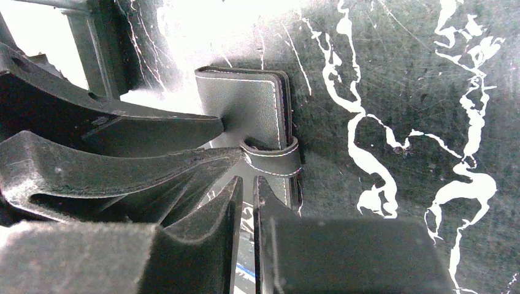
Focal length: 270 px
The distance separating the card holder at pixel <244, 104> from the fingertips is 0.05 m.
